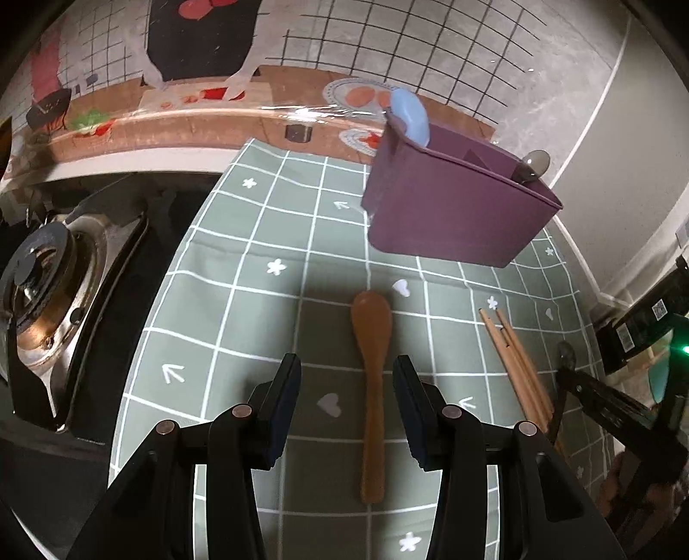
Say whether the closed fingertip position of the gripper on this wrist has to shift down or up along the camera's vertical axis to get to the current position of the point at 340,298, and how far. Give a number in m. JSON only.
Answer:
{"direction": "up", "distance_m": 0.029}

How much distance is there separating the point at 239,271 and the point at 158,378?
0.098m

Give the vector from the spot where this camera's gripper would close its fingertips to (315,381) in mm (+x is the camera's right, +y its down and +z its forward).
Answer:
(-18, 22, 28)

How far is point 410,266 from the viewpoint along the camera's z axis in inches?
9.13

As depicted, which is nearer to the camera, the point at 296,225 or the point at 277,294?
the point at 277,294

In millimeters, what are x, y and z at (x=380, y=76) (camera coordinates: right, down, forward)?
(41, -248, 231)

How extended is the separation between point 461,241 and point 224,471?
24.4cm

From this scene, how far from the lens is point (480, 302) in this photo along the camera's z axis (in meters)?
0.227

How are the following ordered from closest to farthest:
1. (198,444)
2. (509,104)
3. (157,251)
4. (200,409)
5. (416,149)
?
(198,444) < (200,409) < (416,149) < (157,251) < (509,104)

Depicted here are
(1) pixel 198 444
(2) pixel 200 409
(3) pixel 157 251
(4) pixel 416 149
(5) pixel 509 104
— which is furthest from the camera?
(5) pixel 509 104

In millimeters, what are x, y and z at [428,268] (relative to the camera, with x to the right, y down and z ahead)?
(76, -21, 237)

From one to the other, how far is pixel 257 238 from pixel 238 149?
0.583ft

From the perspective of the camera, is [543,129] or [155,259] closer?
[155,259]

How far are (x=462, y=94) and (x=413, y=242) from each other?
0.707 feet

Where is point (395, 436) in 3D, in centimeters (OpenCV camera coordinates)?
(3.1, 9.1, 14.6)

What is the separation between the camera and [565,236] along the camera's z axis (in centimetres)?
28.4

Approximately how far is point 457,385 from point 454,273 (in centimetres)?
11.3

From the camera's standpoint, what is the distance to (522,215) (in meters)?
0.200

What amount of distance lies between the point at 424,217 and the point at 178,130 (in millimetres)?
337

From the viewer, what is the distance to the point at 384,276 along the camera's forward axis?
0.218m

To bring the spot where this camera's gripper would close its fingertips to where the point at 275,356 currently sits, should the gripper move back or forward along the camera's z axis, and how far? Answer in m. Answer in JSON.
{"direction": "forward", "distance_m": 0.029}

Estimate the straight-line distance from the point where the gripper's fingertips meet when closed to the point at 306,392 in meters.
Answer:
0.042

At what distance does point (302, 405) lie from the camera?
0.147 meters

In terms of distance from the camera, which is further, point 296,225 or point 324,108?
point 324,108

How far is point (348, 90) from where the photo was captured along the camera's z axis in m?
0.247

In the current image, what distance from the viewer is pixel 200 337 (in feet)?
0.491

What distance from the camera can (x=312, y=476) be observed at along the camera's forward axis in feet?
0.401
